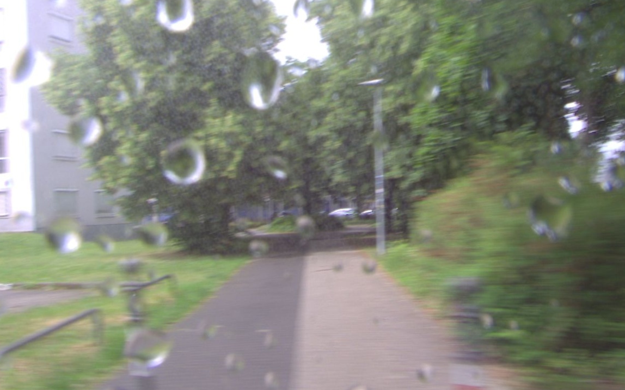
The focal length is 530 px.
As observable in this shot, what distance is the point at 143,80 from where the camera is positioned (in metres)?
15.1

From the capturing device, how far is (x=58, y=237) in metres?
26.3

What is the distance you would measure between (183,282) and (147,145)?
7.09m

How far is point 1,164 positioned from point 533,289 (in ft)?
109

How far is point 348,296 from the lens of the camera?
837 cm

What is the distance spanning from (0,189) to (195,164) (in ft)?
62.5

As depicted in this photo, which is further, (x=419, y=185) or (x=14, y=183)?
(x=14, y=183)

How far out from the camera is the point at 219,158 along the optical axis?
15.7m

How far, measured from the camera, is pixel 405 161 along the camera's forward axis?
1605 centimetres

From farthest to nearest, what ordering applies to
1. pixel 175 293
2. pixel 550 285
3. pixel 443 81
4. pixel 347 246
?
pixel 347 246
pixel 443 81
pixel 175 293
pixel 550 285

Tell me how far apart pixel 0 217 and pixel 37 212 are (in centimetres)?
230

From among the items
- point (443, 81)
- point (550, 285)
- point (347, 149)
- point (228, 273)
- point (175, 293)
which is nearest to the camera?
point (550, 285)

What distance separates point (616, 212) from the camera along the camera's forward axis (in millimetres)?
4731

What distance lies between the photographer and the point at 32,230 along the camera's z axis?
27594 millimetres

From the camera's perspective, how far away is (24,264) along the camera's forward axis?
50.2 ft

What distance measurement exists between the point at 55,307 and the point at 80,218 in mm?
25818

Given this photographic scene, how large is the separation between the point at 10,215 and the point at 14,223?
0.50 m

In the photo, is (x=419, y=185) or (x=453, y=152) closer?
(x=453, y=152)

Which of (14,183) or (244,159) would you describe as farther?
(14,183)

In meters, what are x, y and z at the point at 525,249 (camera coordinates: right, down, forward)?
(1.89, 0.46, 4.58)

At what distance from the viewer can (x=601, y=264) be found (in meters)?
4.09

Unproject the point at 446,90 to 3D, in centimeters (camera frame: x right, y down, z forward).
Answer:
(272, -204, 1065)

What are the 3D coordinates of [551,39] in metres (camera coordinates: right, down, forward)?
(1.32, -0.83, 2.87)
